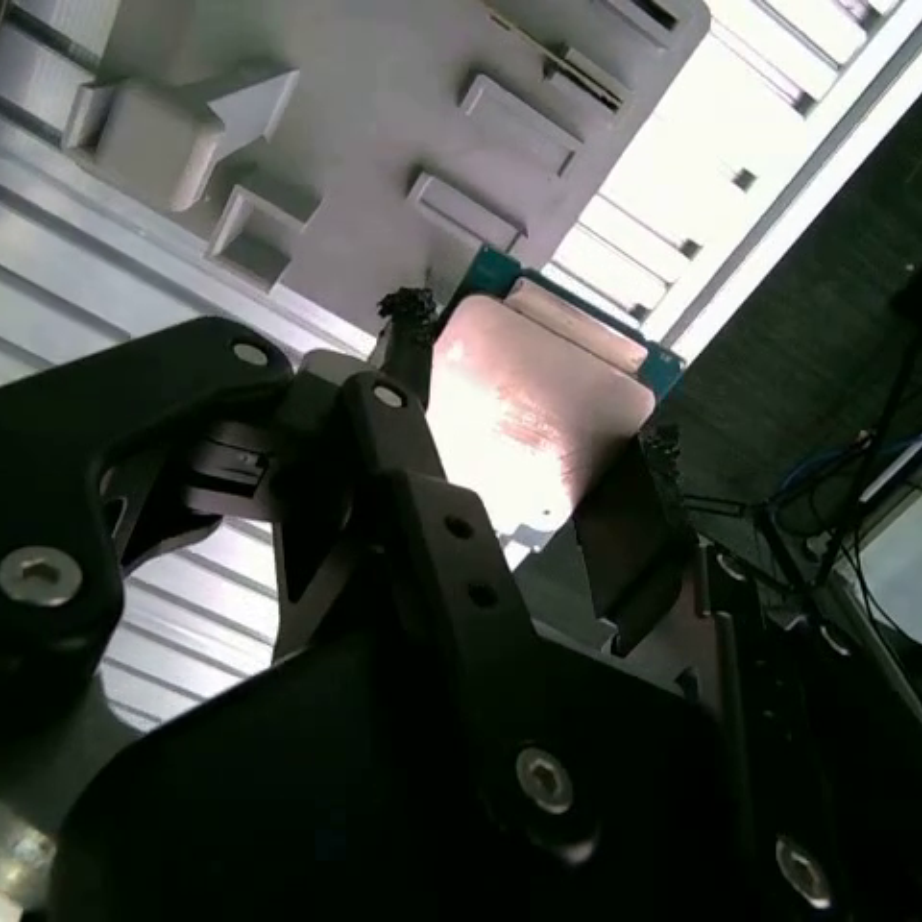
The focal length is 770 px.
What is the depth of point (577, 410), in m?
0.14
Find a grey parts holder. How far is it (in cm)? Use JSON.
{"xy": [154, 139], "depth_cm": 21.8}
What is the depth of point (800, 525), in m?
1.43
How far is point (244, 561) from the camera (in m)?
0.48
